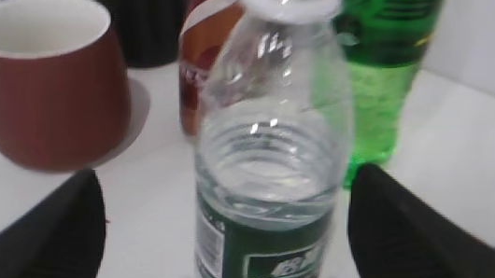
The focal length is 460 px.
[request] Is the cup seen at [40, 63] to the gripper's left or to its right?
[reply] Left
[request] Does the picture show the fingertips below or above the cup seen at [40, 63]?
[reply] Below
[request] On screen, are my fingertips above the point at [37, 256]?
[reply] Yes
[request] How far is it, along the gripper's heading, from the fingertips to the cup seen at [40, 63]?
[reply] 12.9 centimetres
